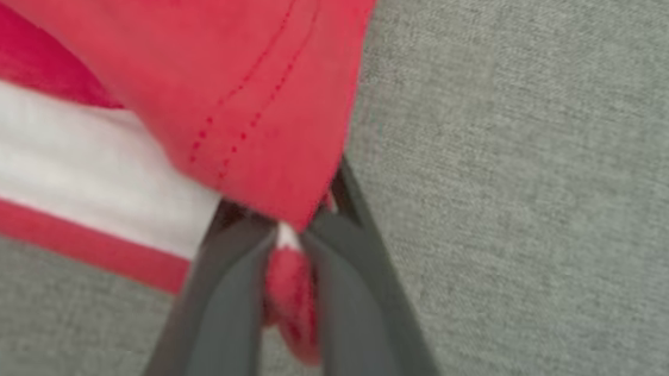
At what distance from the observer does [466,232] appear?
0.493ft

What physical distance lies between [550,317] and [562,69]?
0.206 ft

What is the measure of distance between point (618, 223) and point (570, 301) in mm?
23

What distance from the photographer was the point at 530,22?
16.1 centimetres

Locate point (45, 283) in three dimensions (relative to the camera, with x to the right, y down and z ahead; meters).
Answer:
(-0.069, 0.023, 0.139)

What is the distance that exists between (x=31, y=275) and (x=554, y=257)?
0.126 m

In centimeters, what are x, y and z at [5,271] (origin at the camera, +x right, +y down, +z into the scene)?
(-7.9, 2.1, 13.8)

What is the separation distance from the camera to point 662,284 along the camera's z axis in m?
0.154

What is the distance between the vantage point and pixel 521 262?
0.495ft

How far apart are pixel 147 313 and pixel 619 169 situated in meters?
0.122

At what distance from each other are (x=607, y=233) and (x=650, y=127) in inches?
1.22

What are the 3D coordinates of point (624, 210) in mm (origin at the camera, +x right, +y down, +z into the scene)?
(71, 5, 155)

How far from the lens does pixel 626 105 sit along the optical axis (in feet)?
0.525

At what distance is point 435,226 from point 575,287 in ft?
0.116

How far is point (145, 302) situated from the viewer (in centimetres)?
14.1

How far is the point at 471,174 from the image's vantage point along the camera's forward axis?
15.2 cm

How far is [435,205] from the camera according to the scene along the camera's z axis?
150 millimetres

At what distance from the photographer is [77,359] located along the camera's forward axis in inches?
5.45
